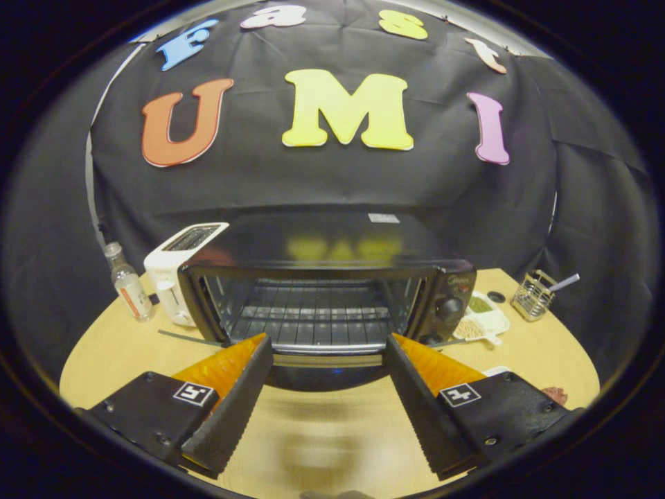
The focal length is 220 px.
What depth does the camera see the toaster oven seen at x=326, y=290 at? No need to be exact.
Around 410 mm.
I'd like the distance from the camera to the spot at x=377, y=338. No need to be exact.
Around 288 mm.
Estimate how far the spot at x=185, y=292 lies from the toaster oven seen at x=326, y=290 in the physical scene. No need to be exact.
Around 256 mm.
The spot at x=185, y=292 vs the spot at x=391, y=157, which is nearer the lens?
The spot at x=185, y=292.
Say the depth of the spot at x=192, y=170. No need to be exact.
Around 472 mm.
Would the spot at x=168, y=224 be farther from the viewpoint than the spot at x=337, y=86? Return a boolean.
True
Give me the depth of the spot at x=146, y=228. No need to be exact.
Around 490 mm.
Length of the straight line joining the spot at x=337, y=86 and the spot at x=377, y=338? No need to be exact.
Around 661 mm.
